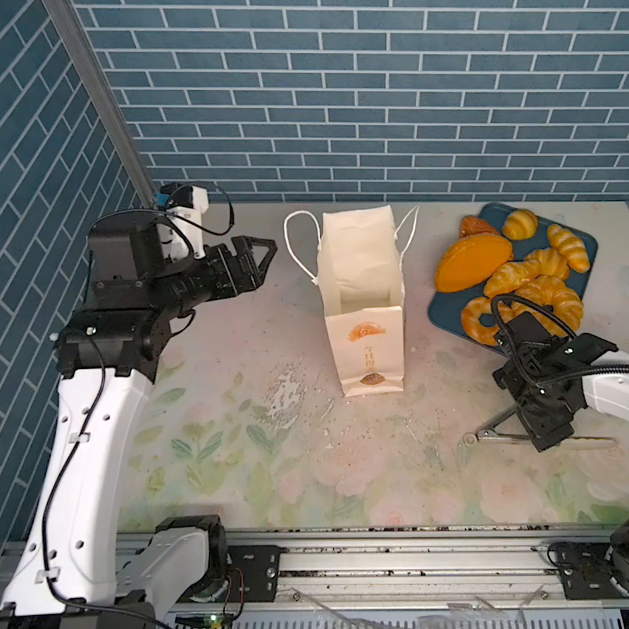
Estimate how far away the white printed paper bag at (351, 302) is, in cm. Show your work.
True size ~ 34.0 cm
Edges: (351, 206), (351, 397)
Apparent size = 397 - 206 = 191 px
Focal length ~ 520 px
Distance from the camera = focal length * true size / apparent size = 520 * 34.0 / 191 = 92.6 cm
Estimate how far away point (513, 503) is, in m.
0.823
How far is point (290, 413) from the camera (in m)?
0.913
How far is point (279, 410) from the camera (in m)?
0.918
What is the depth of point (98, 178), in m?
1.068
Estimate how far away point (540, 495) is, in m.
0.825
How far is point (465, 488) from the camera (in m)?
0.835
